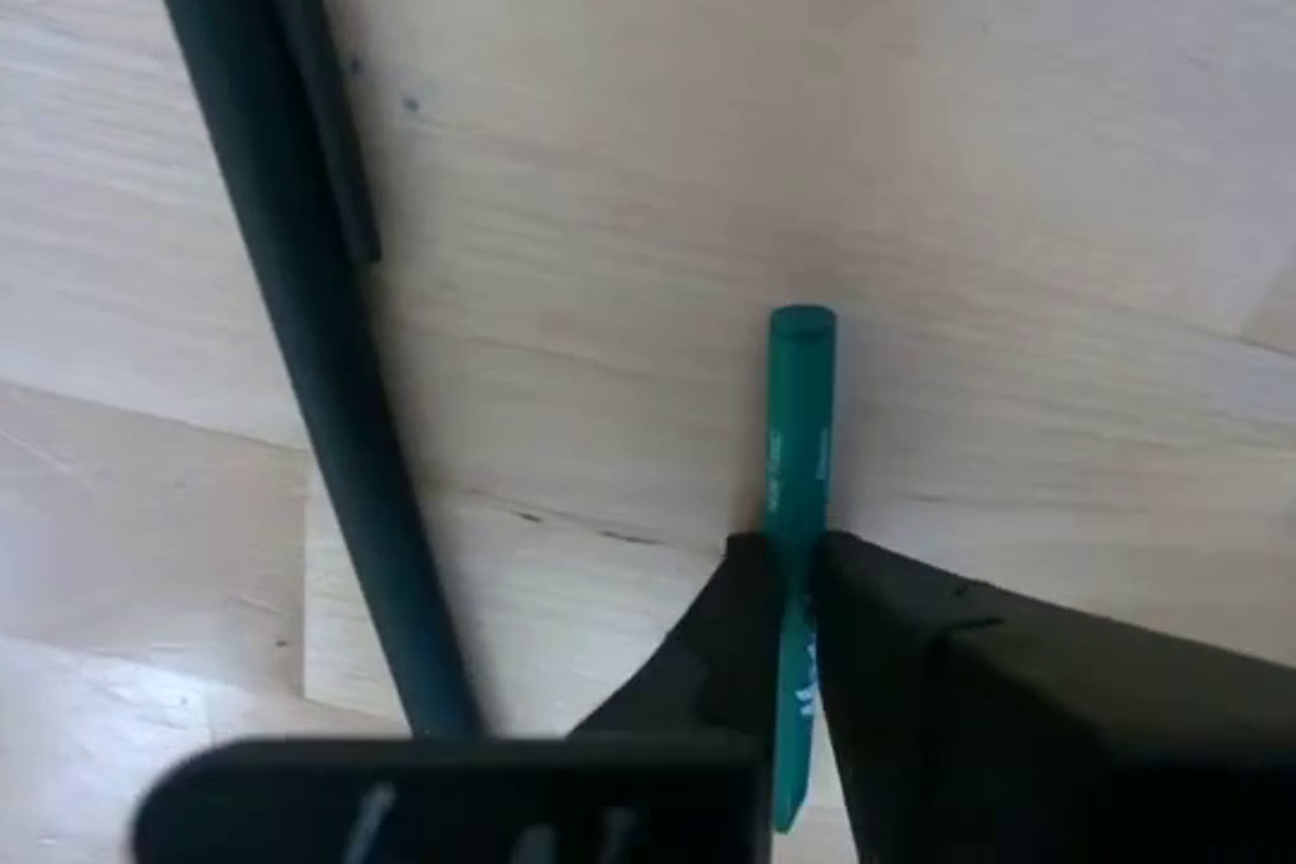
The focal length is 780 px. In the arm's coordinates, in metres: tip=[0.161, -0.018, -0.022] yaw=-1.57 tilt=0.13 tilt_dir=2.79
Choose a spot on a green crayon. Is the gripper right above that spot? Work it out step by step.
Green crayon: pixel (798, 411)
Going straight down, the gripper lands at: (803, 558)
Error right in the image: about -0.002 m
Error up in the image: about 0.026 m
Image right, in the arm's axes = (cos(yaw), sin(yaw)) = (cos(-1.57), sin(-1.57)) = (0.001, -1.000)
Image up, in the arm's axes = (-sin(yaw), cos(yaw)) = (1.000, 0.001)
Move = error right * image right + error up * image up = -0.002 * (0.001, -1.000) + 0.026 * (1.000, 0.001) = (0.026, 0.002) m
Target = tip + move = (0.161, -0.018) + (0.026, 0.002) = (0.187, -0.016) m
Length of the move = sqrt(0.026^2 + 0.002^2) = 0.026 m
Lined up (within 0.02 m)? 0.026 >= 0.02, so no
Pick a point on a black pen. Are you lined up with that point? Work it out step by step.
Black pen: pixel (320, 361)
Going straight down, the gripper lands at: (803, 558)
Error right in the image: about -0.058 m
Error up in the image: about 0.032 m
Image right, in the arm's axes = (cos(yaw), sin(yaw)) = (cos(-1.57), sin(-1.57)) = (0.001, -1.000)
Image up, in the arm's axes = (-sin(yaw), cos(yaw)) = (1.000, 0.001)
Move = error right * image right + error up * image up = -0.058 * (0.001, -1.000) + 0.032 * (1.000, 0.001) = (0.032, 0.058) m
Target = tip + move = (0.161, -0.018) + (0.032, 0.058) = (0.193, 0.040) m
Length of the move = sqrt(0.032^2 + 0.058^2) = 0.066 m
Lined up (within 0.02 m)? 0.066 >= 0.02, so no
